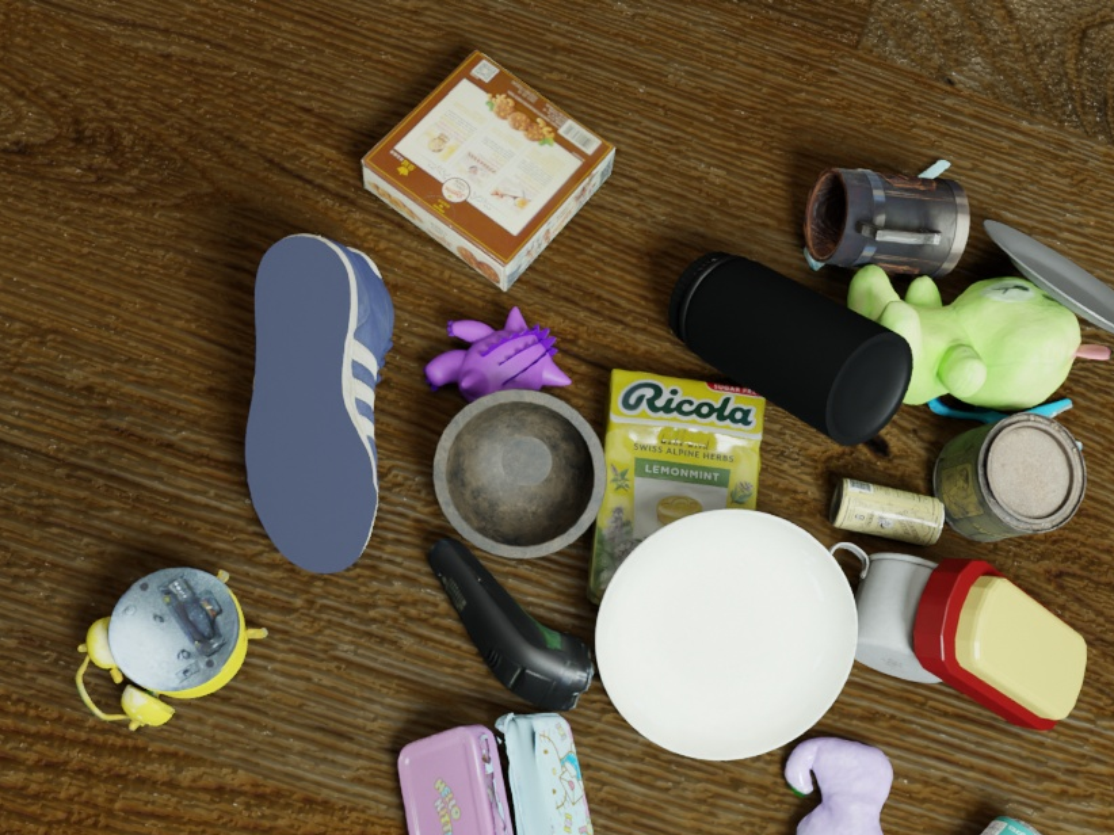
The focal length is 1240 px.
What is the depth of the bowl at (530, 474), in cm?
89.6
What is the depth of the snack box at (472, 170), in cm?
98.8
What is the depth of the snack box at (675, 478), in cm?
92.2
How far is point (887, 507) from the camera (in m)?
0.930
